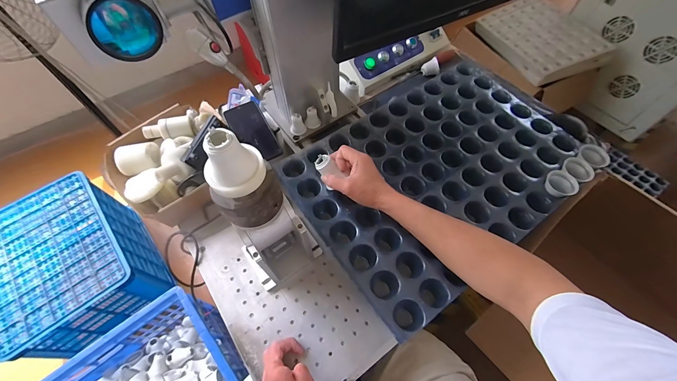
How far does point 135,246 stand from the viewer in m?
1.226

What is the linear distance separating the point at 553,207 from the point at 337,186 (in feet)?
1.314

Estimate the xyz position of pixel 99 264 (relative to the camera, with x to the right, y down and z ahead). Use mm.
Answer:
(-859, 266, 1034)

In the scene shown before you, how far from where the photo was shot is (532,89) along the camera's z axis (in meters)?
1.478

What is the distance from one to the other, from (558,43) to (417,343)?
5.557 ft

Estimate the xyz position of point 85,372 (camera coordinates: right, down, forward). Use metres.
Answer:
(-0.777, 0.560, 0.884)

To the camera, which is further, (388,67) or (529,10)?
(529,10)

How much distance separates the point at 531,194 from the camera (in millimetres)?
536

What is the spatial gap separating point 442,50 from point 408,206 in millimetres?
620

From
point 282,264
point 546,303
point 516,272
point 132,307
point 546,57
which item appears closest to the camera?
point 546,303

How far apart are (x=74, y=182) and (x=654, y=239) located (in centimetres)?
200.9

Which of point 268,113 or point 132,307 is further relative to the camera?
point 132,307

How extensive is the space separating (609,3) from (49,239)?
2.721 metres

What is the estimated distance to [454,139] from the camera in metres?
0.599

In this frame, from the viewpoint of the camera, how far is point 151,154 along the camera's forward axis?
575mm

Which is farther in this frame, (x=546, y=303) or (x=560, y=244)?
(x=560, y=244)

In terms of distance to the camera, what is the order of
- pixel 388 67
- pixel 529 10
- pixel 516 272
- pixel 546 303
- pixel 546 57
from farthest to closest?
pixel 529 10, pixel 546 57, pixel 388 67, pixel 516 272, pixel 546 303

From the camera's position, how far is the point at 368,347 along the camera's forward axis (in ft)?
1.522

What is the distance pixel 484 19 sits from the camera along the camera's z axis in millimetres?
1679

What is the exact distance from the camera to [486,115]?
636 millimetres

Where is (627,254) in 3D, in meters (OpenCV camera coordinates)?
(0.847, 0.188, 0.844)

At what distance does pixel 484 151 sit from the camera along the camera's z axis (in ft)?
1.937

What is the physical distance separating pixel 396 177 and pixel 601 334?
0.356 m
